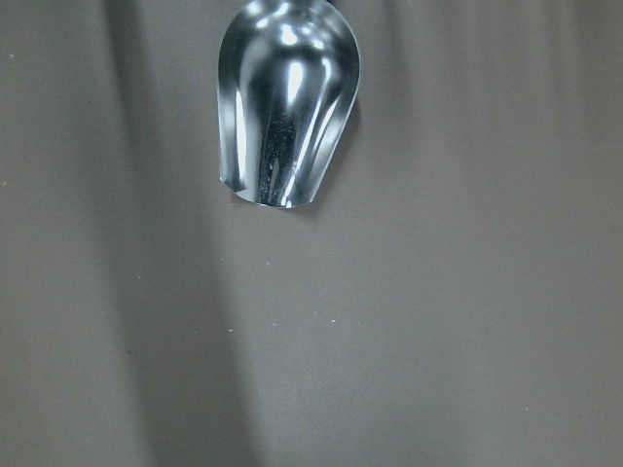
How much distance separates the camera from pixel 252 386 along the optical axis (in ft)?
1.197

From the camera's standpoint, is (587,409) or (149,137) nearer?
(149,137)

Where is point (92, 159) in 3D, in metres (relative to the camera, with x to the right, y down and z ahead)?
(-0.167, -0.056, 0.343)

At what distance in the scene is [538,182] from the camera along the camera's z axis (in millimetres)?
352

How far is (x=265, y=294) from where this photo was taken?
0.357 m

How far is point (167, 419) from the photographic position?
36.6 centimetres

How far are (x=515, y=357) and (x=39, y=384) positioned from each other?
0.385 meters

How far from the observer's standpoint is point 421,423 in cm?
37.1

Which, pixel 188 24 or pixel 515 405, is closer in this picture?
pixel 188 24

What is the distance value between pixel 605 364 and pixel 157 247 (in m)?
0.376

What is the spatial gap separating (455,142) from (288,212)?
13.9 centimetres

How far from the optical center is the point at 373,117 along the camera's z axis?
13.54 inches

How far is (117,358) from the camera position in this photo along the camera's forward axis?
36.0 centimetres

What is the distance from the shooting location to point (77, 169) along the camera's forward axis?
0.344 meters

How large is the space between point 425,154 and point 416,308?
123mm

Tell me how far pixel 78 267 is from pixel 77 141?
0.317 feet

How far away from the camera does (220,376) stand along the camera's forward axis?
363 millimetres

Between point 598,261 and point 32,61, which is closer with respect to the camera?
point 32,61

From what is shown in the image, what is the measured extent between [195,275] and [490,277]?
23.4 cm

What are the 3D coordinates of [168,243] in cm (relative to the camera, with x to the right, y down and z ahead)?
(-11.2, 0.9, 35.1)

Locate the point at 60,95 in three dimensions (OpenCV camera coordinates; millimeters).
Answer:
(-189, -102, 337)
